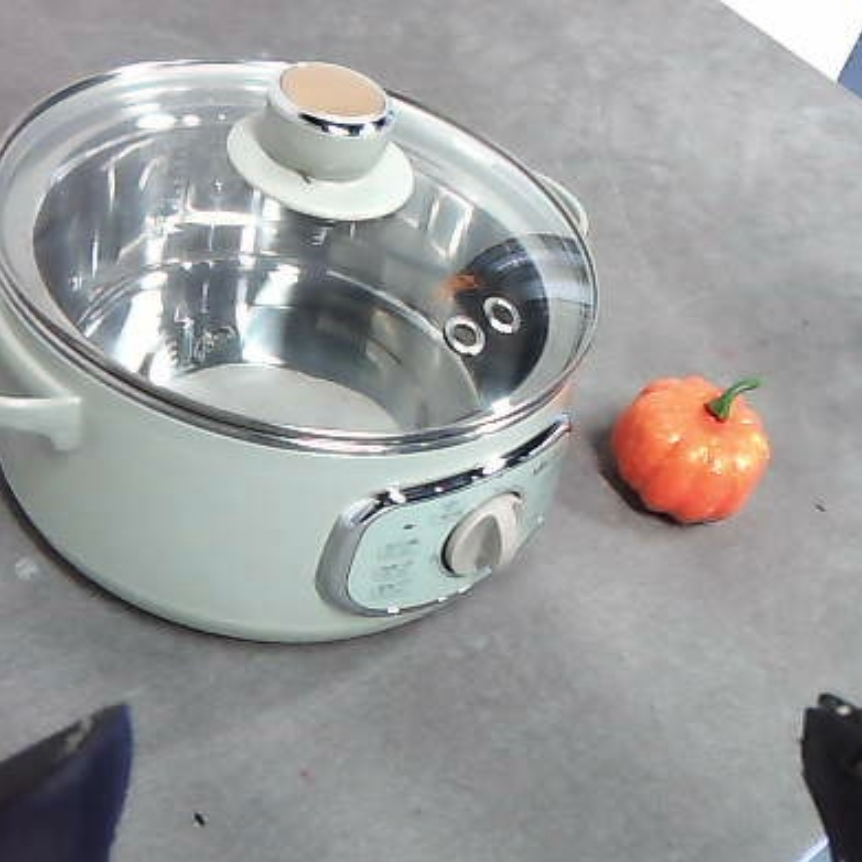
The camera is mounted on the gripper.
Along the gripper's pointing direction, how far is the fingertip plane from the pot located at (283, 309)?
approx. 40.0 centimetres
How far must the jaws travel forward to reach the level of the stem located at (724, 402)?
approx. 40.3 centimetres
Is the separation between the lid located at (272, 197) and the tool tip below 20 centimetres?
no
In the left-right direction, how far is the orange pumpkin located at (688, 442) from the fingers?
right: 11.1 centimetres
How far is the knob located at (483, 541) from my fingertips?
approx. 25.5 centimetres
